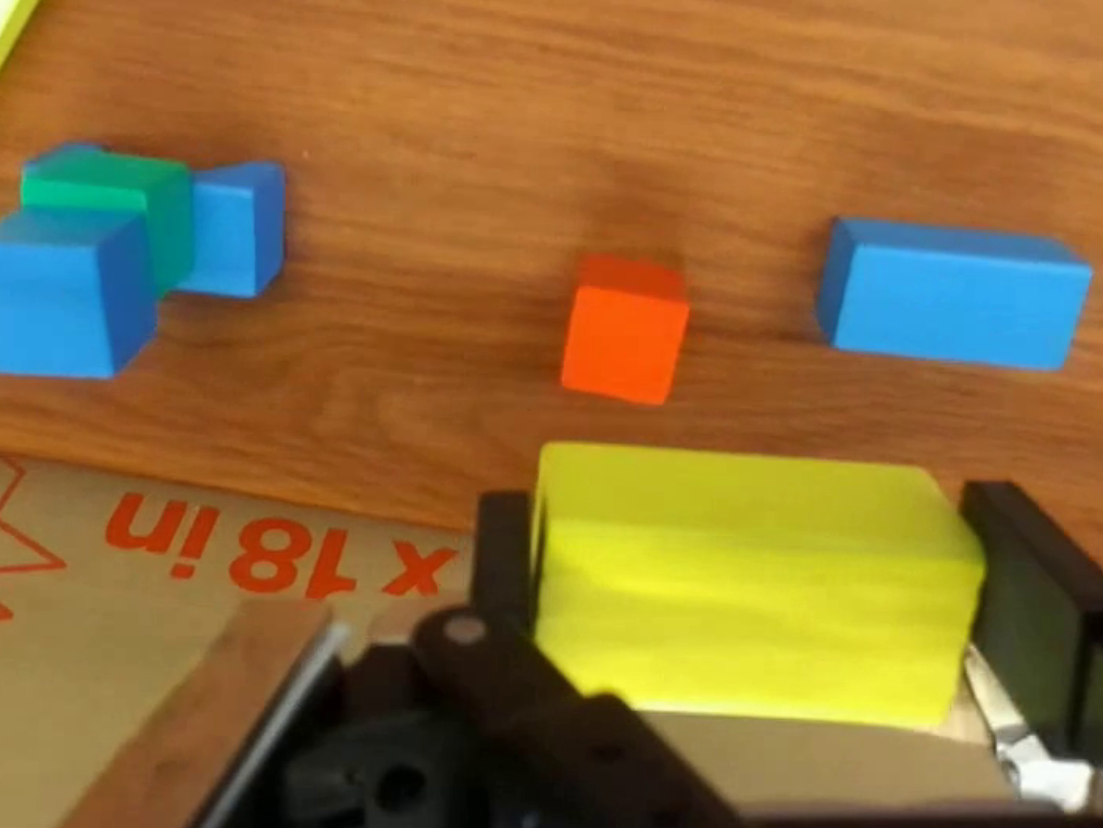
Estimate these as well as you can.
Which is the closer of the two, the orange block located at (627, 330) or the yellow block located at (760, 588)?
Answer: yellow block
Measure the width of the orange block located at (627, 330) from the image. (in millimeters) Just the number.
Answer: 30
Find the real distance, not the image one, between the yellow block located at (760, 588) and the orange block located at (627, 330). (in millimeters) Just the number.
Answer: 151
